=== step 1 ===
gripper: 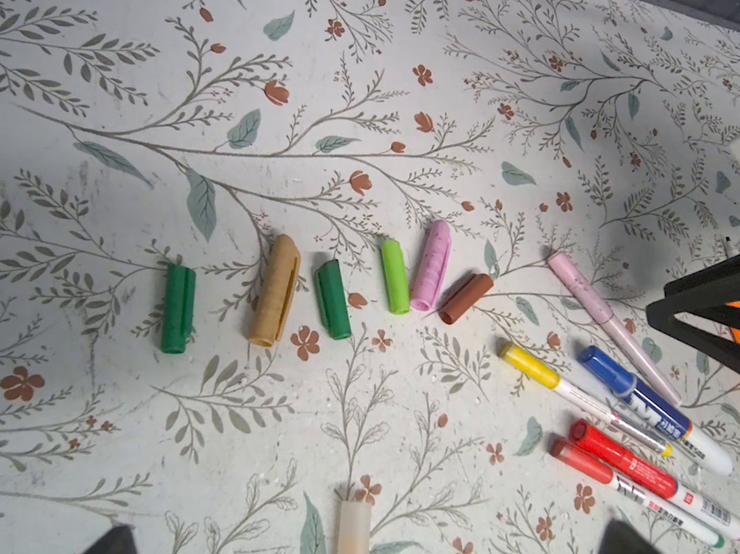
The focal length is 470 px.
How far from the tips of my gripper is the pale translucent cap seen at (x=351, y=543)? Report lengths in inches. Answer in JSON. {"result_in": 5.7}
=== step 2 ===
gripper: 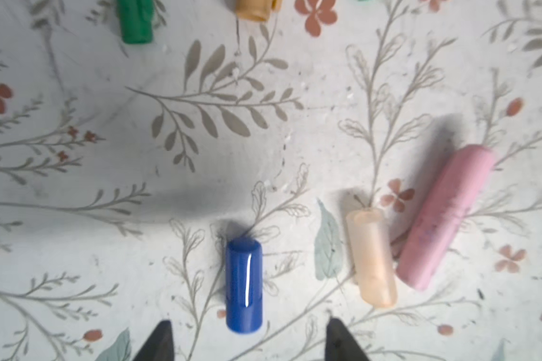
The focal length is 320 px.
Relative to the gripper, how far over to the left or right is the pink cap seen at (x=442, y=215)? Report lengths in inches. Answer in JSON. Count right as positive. {"right_in": 3.0}
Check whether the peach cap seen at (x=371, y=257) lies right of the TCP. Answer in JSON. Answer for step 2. {"result": true}
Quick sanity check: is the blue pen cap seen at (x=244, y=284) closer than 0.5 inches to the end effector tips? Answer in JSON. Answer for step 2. {"result": false}
